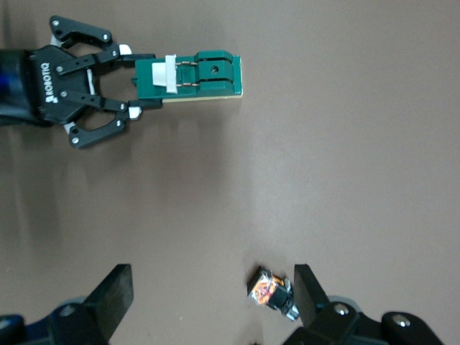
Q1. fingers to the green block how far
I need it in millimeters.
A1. Roughly 210 millimeters.

